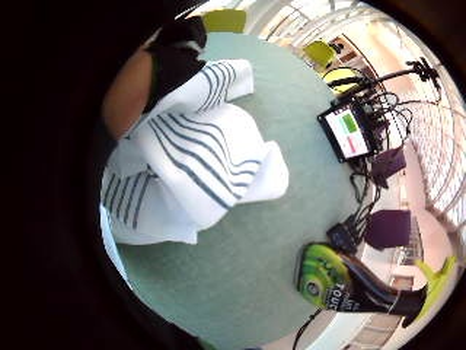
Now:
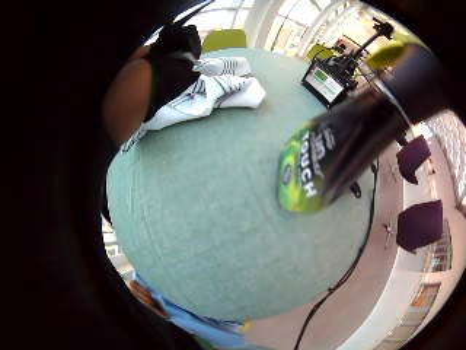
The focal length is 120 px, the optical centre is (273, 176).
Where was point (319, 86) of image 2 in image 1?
[340, 135]
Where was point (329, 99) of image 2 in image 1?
[346, 155]
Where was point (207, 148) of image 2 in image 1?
[222, 270]
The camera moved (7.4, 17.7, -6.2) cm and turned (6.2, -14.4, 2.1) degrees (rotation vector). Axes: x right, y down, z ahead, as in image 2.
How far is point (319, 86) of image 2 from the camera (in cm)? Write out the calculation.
Match in image 1: (340, 135)
Lens distortion: too large to triangulate
Depth by eye ≈ 25.7 cm
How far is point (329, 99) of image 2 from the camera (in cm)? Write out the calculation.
Match in image 1: (346, 155)
Lens distortion: too large to triangulate
Depth by eye ≈ 26.0 cm
